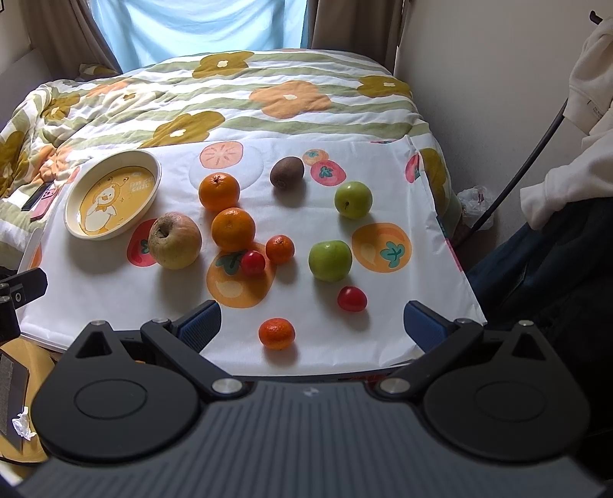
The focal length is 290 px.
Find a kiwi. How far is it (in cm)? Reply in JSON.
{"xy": [287, 172], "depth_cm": 42.4}
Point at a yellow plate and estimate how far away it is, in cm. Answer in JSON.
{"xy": [111, 195], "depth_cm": 41.4}
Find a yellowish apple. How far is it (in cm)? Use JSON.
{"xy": [174, 240], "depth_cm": 31.7}
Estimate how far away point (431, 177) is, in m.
0.73
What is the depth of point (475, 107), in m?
0.81
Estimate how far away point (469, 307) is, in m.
0.29
